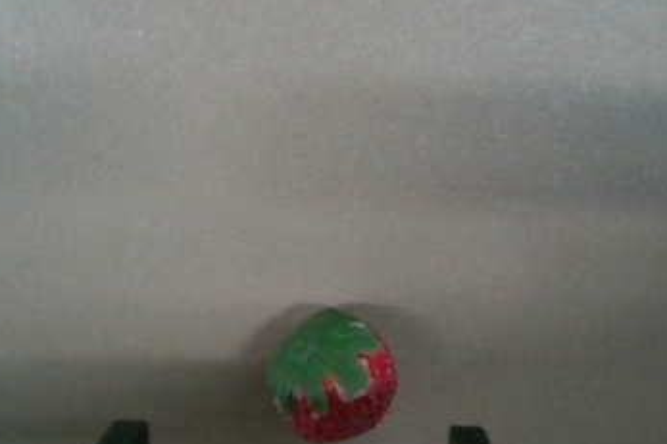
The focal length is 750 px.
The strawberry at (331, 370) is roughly 1.2 in across.
